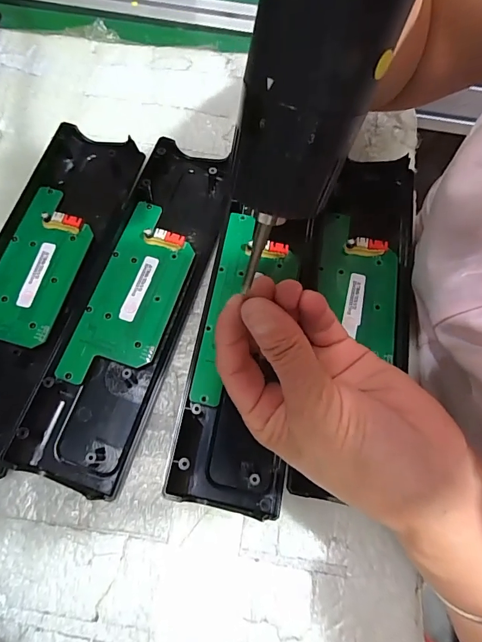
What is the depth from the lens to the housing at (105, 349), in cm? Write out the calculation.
Edge pixels: (206, 159), (59, 484)
Actual span across the line of sight ≈ 24.5 cm
Span in the image = √((206 - 59)² + (484 - 159)²) = 357 px
Focal length ≈ 390 px
Distance from the camera = focal length × actual span / span in the image = 390 × 24.5 / 357 = 26.8 cm
